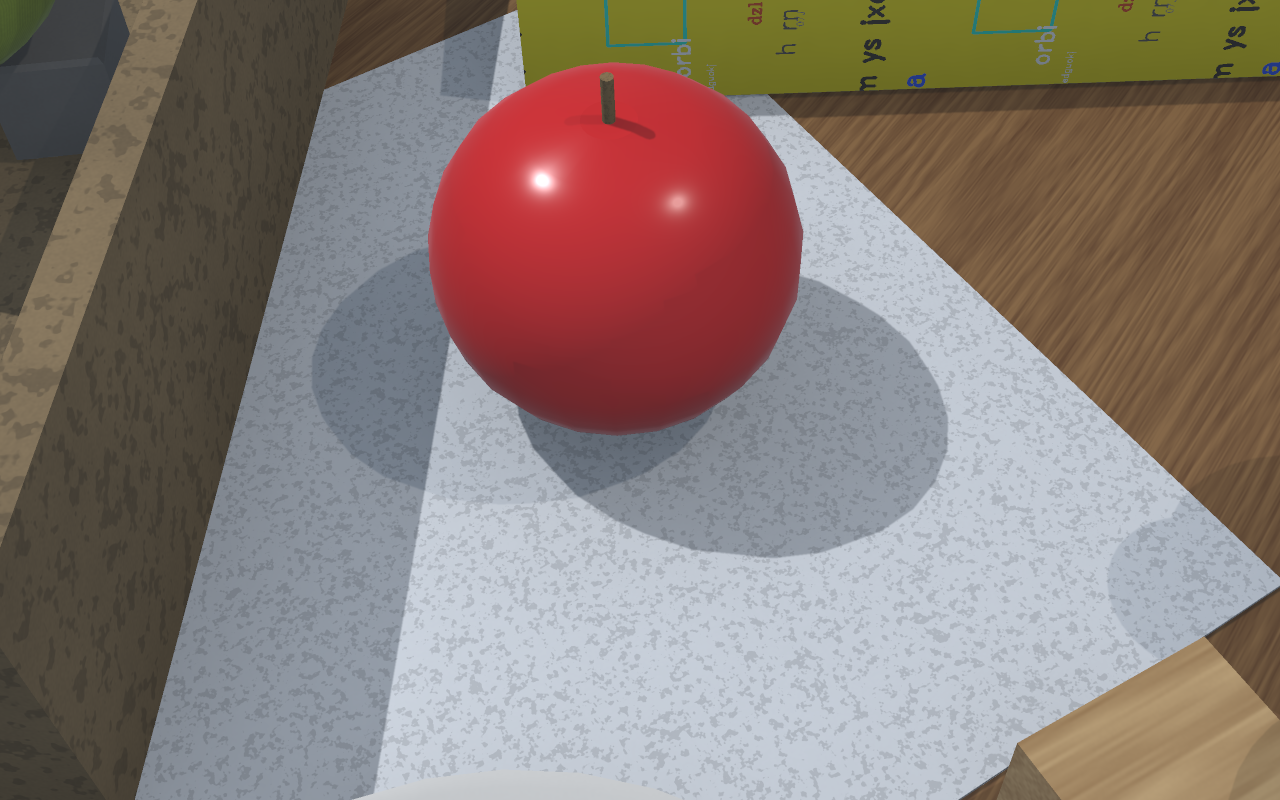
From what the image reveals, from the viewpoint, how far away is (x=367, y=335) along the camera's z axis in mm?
350

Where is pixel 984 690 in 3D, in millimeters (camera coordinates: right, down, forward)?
(64, 54, 292)

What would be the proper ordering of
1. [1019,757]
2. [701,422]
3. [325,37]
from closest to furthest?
[1019,757], [701,422], [325,37]

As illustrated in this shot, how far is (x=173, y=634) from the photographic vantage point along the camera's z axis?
301 mm

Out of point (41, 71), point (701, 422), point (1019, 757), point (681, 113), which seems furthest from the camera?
point (41, 71)

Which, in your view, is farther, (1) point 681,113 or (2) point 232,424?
(2) point 232,424

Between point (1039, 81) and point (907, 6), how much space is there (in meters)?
0.043

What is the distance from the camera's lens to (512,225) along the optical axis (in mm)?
285

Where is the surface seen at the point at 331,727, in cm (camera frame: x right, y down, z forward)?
(-5.7, 6.0, 29.1)

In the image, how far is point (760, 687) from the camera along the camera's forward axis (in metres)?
0.294

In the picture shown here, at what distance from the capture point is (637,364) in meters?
0.289

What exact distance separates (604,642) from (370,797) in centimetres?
5.7

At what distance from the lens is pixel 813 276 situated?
35.8 centimetres

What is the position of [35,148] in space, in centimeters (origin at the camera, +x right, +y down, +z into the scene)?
(-14.6, -6.1, 38.0)

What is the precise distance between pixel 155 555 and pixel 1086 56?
0.818ft

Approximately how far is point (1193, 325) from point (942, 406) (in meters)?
0.062

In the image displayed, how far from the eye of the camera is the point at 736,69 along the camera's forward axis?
0.389 m

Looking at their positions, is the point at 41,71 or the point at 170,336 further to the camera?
the point at 41,71

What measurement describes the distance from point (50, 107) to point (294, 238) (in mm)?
66

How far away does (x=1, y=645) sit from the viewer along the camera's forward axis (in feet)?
0.750

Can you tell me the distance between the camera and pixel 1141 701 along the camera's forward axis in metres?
0.249

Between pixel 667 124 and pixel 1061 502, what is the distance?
111 mm
